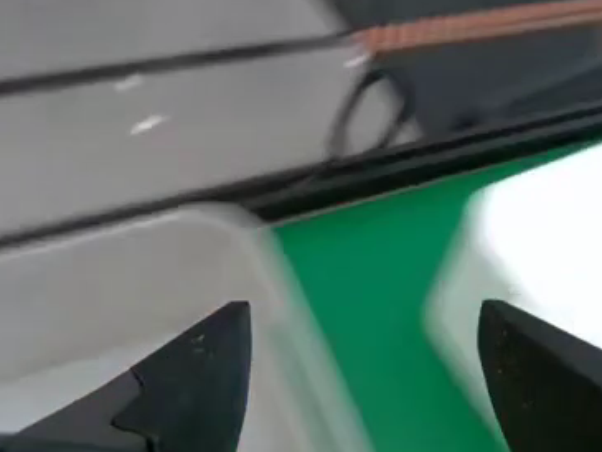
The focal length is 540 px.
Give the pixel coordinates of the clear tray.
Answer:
(112, 317)

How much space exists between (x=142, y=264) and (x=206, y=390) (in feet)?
0.404

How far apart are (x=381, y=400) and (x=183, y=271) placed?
11.3 cm

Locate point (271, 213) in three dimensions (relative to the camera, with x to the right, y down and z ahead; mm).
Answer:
(-16, -7, 291)

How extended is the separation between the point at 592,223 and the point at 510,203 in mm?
40

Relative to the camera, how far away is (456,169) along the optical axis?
34.4 centimetres

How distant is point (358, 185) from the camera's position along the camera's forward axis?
309 mm

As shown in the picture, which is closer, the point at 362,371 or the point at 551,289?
the point at 551,289

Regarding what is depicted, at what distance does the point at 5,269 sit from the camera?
16.6 centimetres

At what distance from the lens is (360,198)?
31.7 centimetres

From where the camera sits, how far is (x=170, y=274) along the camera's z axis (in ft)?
0.669

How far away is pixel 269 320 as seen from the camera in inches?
8.33

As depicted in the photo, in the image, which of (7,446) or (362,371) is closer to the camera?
(7,446)

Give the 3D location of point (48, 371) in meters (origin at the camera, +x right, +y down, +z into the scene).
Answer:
(-0.108, 0.062, 0.228)

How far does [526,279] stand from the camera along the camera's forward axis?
204 millimetres

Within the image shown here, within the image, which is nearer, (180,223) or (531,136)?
(180,223)

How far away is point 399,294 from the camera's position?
0.284 m

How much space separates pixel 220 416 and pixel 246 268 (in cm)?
12.3
